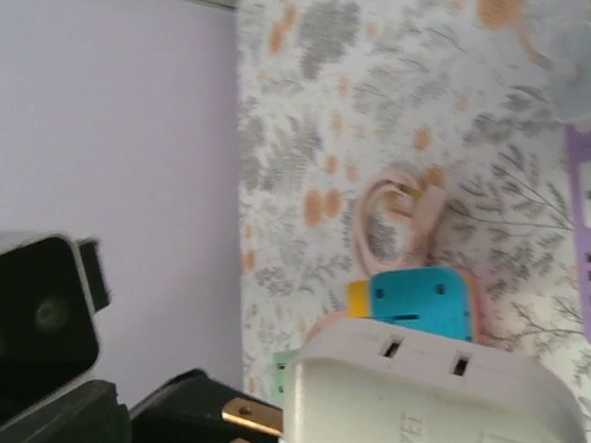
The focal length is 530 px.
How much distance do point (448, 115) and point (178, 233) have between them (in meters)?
0.478

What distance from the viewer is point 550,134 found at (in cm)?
31.1

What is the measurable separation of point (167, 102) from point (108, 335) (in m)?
0.335

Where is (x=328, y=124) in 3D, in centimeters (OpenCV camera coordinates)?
(3.5, -10.1, 54.6)

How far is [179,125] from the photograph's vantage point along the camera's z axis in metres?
0.784

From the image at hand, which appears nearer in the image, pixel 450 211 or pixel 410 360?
pixel 410 360

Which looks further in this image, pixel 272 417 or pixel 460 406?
pixel 272 417

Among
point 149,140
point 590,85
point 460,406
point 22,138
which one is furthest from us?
point 149,140

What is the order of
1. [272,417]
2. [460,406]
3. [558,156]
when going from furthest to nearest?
[558,156], [272,417], [460,406]

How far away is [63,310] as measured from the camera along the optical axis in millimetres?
149

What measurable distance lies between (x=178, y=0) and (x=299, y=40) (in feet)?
0.961

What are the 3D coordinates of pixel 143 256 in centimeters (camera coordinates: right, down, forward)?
(-20.6, 4.8, 74.0)

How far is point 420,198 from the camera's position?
0.416m

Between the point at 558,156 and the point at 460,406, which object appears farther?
the point at 558,156

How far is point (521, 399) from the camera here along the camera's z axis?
0.078 m

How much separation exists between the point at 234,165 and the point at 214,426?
2.272 ft

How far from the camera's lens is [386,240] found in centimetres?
45.3

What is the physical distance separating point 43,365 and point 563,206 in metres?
0.280

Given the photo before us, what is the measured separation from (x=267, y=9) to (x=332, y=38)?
0.183 meters

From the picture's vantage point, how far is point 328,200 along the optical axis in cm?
54.1

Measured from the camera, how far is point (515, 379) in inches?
3.21

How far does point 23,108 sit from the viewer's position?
2.268ft

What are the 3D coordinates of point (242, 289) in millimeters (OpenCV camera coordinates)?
(-70, 93, 731)
